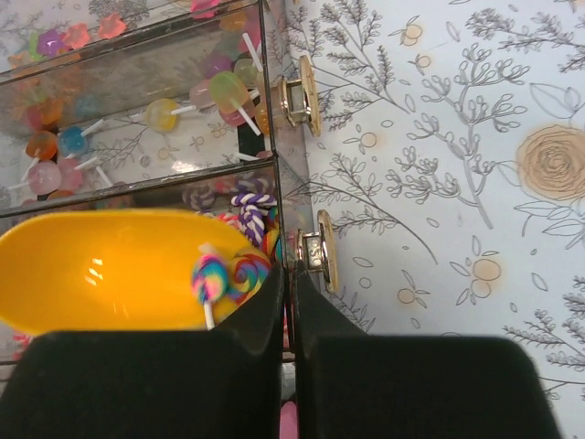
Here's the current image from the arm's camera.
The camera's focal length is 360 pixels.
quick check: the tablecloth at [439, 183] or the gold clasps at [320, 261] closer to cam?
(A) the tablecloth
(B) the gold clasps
B

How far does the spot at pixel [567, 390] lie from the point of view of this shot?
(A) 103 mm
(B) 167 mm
B

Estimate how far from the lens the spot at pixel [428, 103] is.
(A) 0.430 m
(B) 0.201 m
B

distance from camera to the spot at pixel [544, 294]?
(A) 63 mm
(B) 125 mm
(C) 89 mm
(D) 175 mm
D

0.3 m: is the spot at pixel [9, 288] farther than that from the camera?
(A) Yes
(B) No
B

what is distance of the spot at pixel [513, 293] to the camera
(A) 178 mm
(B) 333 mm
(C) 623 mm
A

